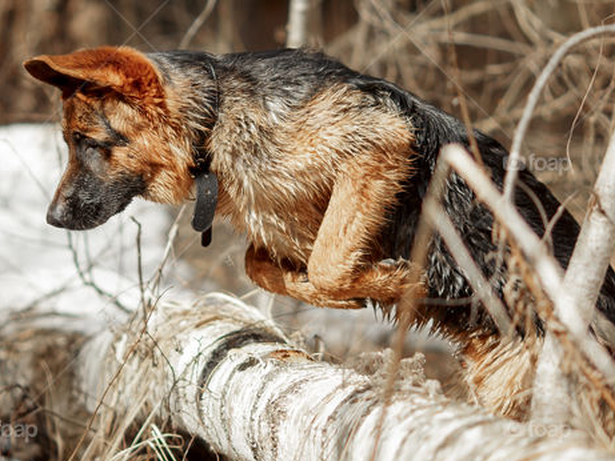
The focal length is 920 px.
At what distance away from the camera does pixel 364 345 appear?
5.72 metres

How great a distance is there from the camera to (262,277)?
4258mm

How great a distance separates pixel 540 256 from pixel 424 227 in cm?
27

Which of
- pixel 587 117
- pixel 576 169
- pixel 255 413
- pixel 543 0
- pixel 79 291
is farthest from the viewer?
pixel 543 0

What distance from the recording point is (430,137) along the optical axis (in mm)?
3936

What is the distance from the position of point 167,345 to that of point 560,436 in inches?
82.8

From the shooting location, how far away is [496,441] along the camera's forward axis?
255 centimetres

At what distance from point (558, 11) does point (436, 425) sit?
799 centimetres

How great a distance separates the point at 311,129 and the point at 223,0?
572 cm

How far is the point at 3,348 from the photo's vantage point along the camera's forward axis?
5.03 metres

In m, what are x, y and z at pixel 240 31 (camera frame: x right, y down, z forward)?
(-0.76, -2.27, 10.39)

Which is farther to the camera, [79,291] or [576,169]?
[576,169]

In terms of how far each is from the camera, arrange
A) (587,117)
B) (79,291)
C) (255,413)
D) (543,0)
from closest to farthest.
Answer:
1. (255,413)
2. (587,117)
3. (79,291)
4. (543,0)

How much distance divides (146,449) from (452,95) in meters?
3.80

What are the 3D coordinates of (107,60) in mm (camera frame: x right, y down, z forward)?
(-841, -715, 3815)

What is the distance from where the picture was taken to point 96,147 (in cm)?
395

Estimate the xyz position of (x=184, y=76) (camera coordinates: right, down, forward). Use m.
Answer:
(-0.54, -0.68, 4.05)

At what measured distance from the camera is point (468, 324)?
12.5 ft

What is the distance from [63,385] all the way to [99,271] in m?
1.29

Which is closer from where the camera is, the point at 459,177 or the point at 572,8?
the point at 459,177

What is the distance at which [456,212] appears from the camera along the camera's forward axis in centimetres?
379

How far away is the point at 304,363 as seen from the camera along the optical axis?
365 cm

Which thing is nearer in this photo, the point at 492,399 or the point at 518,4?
the point at 492,399
